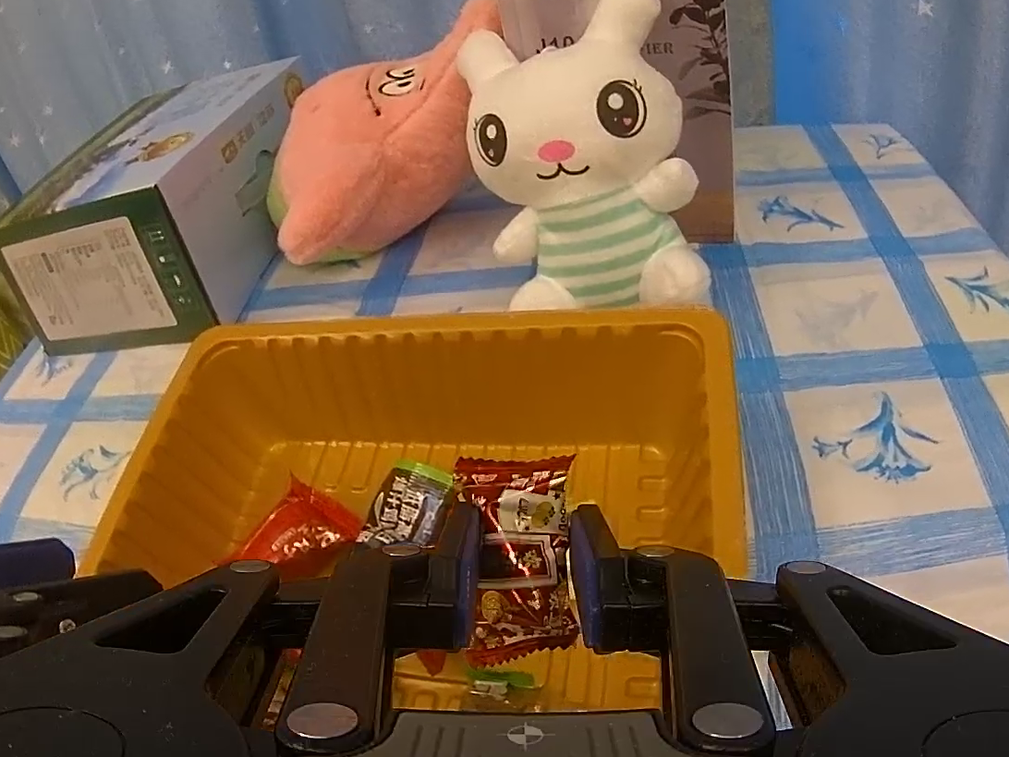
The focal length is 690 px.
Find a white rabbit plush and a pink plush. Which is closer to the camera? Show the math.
White rabbit plush: pixel (574, 135), depth ≈ 34.0 cm
Pink plush: pixel (374, 152), depth ≈ 44.5 cm
Depths: 34.0 < 44.5
Closer to the camera: white rabbit plush
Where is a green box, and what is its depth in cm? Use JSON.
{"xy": [143, 239], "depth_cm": 41.5}
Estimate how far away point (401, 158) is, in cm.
45.2
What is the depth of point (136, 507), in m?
0.280
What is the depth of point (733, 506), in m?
0.228
